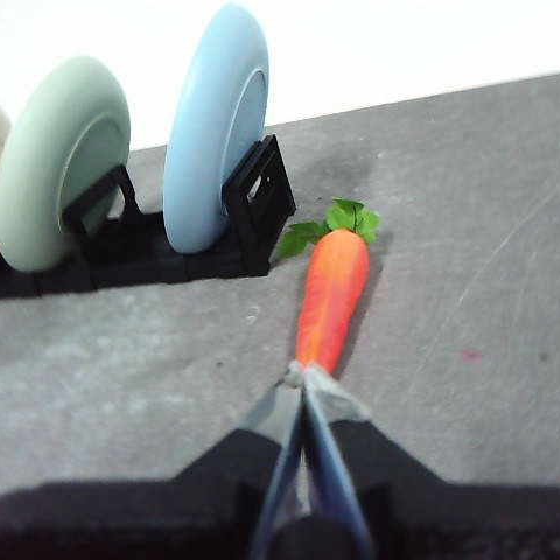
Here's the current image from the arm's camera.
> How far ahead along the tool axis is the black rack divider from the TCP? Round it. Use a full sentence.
Projected onto the approach axis, the distance from the fingertips to the black rack divider comes to 36 centimeters.
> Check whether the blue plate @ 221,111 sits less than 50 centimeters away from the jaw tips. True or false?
True.
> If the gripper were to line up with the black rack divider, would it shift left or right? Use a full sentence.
From the hand's current position, the black rack divider is to the left.
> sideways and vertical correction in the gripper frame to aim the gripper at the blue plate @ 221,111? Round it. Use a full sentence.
To center the blue plate @ 221,111 on the tool axis, the gripper moves 5 centimeters to the left and 5 centimeters up.
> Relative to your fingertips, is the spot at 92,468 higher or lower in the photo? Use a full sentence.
In the photo, the spot at 92,468 appears lower than the fingertips.
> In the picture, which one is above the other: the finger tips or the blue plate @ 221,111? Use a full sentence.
In the picture, the blue plate @ 221,111 is above the finger tips.
